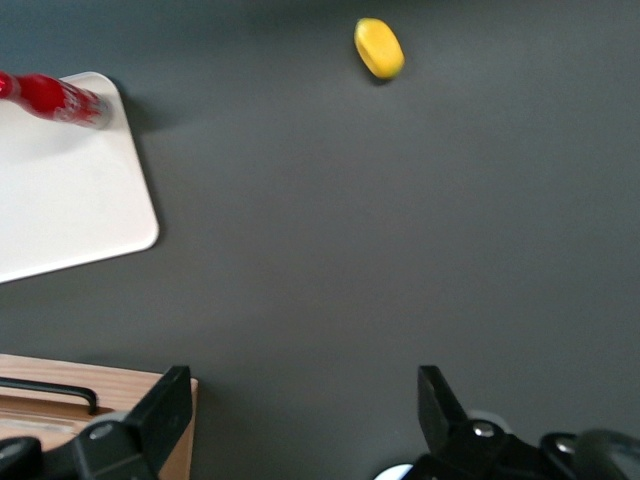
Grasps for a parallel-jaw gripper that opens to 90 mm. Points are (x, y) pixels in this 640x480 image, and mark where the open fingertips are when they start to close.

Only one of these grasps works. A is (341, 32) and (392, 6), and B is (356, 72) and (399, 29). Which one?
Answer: B

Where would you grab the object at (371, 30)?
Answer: [[355, 64], [399, 37]]

